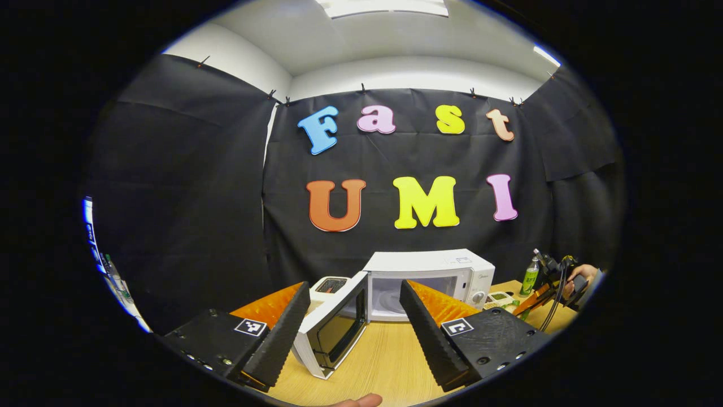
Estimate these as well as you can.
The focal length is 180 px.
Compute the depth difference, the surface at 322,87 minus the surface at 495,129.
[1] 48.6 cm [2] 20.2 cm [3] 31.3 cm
[3]
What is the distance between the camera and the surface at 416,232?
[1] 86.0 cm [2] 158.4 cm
[1]
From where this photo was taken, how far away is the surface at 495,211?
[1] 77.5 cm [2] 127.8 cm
[1]
